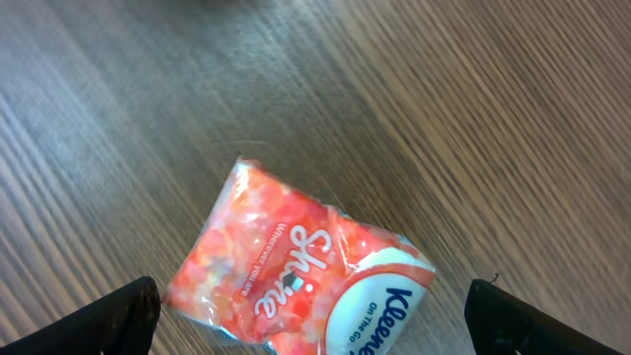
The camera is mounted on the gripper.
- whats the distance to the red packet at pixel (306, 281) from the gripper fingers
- 0.3 inches
